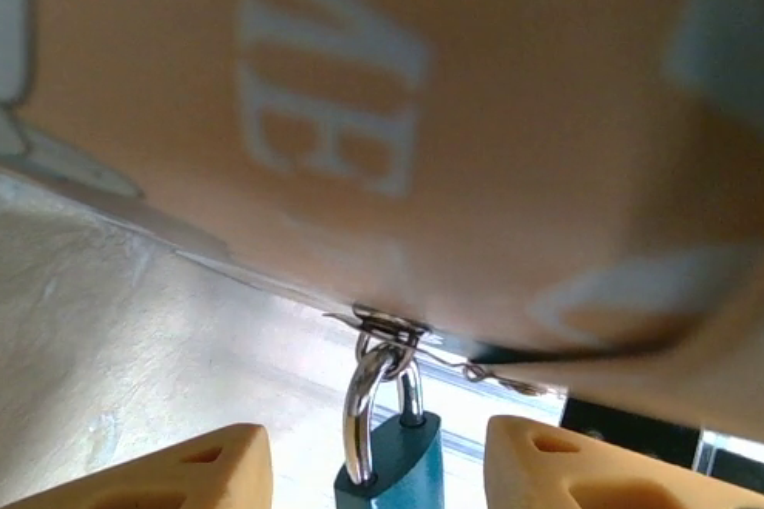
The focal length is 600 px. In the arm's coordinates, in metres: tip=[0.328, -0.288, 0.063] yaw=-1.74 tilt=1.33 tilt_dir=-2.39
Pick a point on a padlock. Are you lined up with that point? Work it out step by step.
Padlock: pixel (395, 500)
Going straight down, the gripper lands at: (372, 445)
Gap right in the image: about -0.006 m (measured in the arm's xy plane; from this camera angle, the point appears right of the landing spot)
Gap up in the image: about -0.001 m
Image right, in the arm's axes = (cos(yaw), sin(yaw)) = (cos(-1.74), sin(-1.74)) = (-0.168, -0.986)
Image up, in the arm's axes = (-sin(yaw), cos(yaw)) = (0.986, -0.168)
Move = gap right * image right + gap up * image up = -0.006 * (-0.168, -0.986) + (-0.001) * (0.986, -0.168) = (0.000, 0.006) m
Target = tip + move = (0.328, -0.288) + (0.000, 0.006) = (0.328, -0.282) m
Distance to move = sqrt(0.000^2 + 0.006^2) = 0.006 m
Lined up (within 0.02 m)? 0.006 < 0.02, so yes
